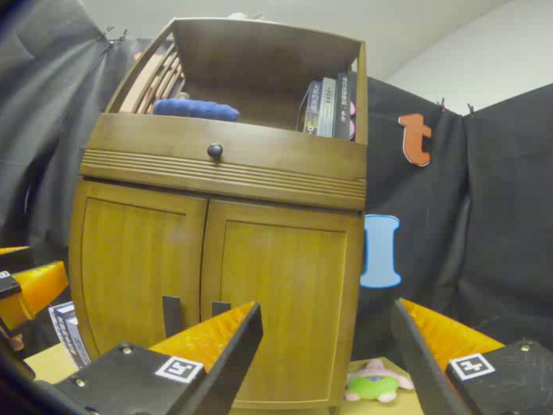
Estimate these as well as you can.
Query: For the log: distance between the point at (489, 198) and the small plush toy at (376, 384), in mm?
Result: 965 millimetres
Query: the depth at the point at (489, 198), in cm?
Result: 82.4 centimetres
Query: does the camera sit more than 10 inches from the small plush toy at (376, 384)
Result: yes
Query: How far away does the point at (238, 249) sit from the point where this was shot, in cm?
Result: 41.1 centimetres
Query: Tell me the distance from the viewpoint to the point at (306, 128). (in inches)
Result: 24.0 inches
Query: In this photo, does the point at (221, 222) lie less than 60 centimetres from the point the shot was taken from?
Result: yes
